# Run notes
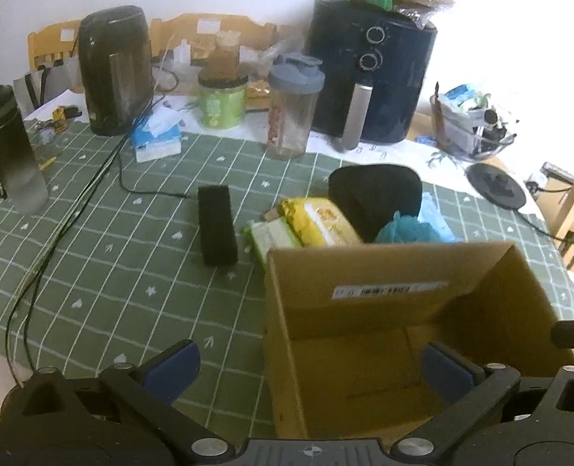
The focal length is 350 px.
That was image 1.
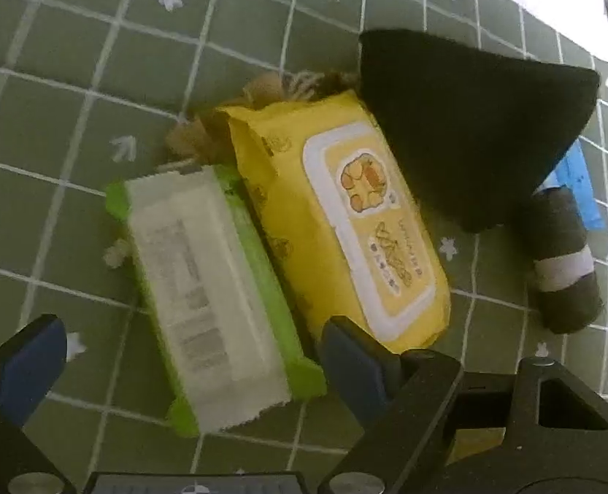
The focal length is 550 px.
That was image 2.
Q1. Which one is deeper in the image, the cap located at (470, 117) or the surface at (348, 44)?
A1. surface at (348, 44)

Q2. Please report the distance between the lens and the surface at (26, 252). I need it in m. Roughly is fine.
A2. 0.23

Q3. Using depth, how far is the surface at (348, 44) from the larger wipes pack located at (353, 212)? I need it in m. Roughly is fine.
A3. 0.14

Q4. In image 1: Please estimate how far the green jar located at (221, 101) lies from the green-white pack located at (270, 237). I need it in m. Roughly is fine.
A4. 0.33

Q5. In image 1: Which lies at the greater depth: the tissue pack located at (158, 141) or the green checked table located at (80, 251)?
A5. tissue pack

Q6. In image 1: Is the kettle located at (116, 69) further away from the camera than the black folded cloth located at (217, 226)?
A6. yes

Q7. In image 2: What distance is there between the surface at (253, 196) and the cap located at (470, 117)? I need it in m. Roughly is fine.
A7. 0.11

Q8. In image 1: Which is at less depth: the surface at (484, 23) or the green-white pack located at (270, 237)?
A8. green-white pack located at (270, 237)

